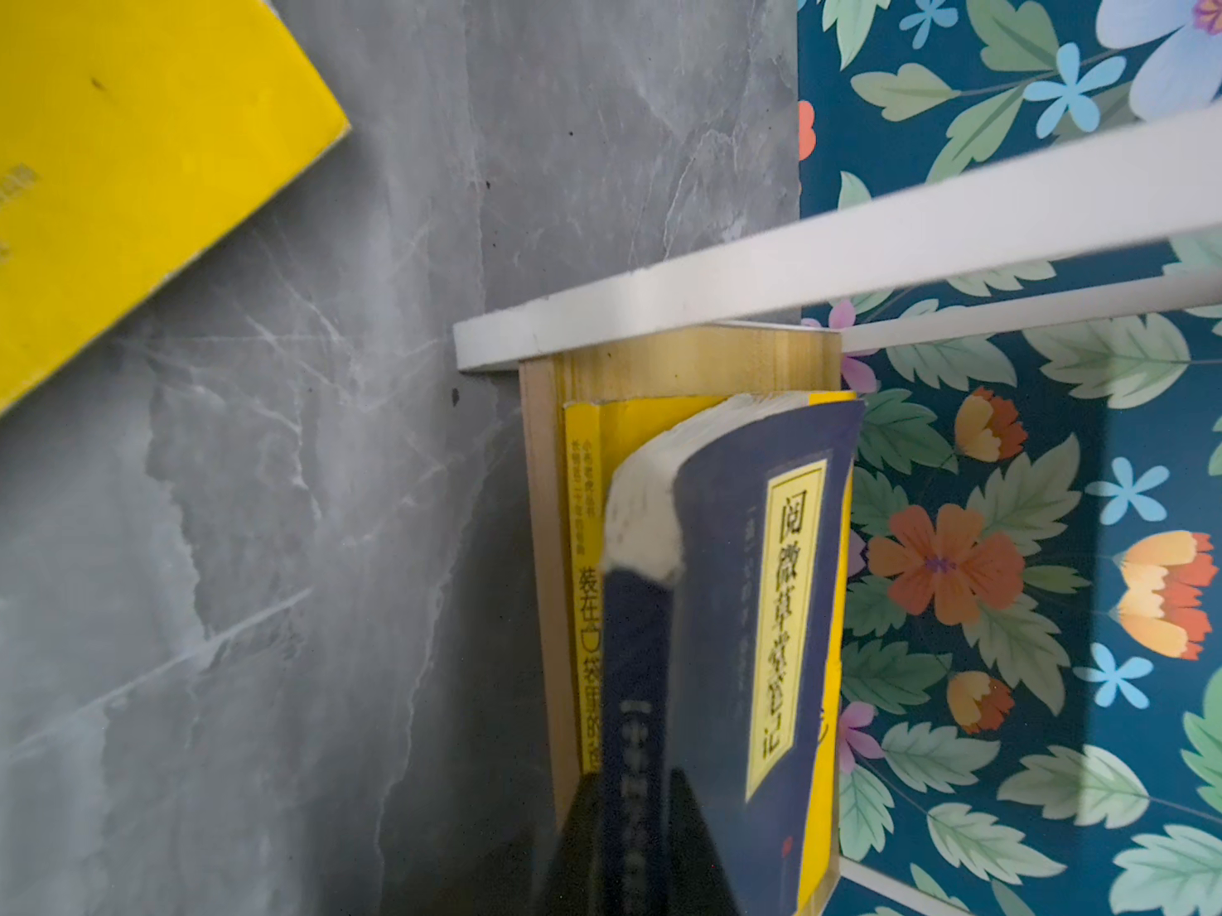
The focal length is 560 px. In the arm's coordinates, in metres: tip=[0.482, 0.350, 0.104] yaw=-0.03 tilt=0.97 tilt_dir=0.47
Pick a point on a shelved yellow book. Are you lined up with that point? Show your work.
Shelved yellow book: pixel (37, 150)
Where the gripper would land if lowered vertically: (371, 676)
Offset right in the picture ≈ -0.058 m
Offset up in the picture ≈ 0.095 m
Picture right, in the arm's axes = (cos(yaw), sin(yaw)) = (cos(-0.03), sin(-0.03)) = (1.000, -0.030)
Picture up, in the arm's axes = (-sin(yaw), cos(yaw)) = (0.030, 1.000)
Move = offset right * picture right + offset up * picture up = -0.058 * (1.000, -0.030) + 0.095 * (0.030, 1.000) = (-0.055, 0.097) m
Goal = tip + move = (0.482, 0.350) + (-0.055, 0.097) = (0.427, 0.447) m
Length of the move = sqrt((-0.055)^2 + 0.097^2) = 0.112 m
Lined up (within 0.02 m)? 0.112 >= 0.02, so no
